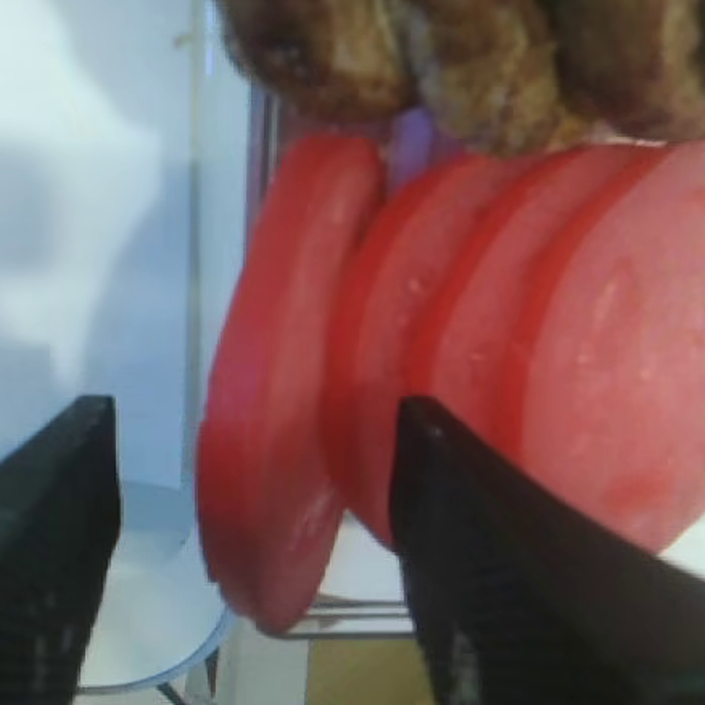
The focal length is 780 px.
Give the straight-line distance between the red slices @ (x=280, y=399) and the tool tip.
1.0 inches in a straight line.
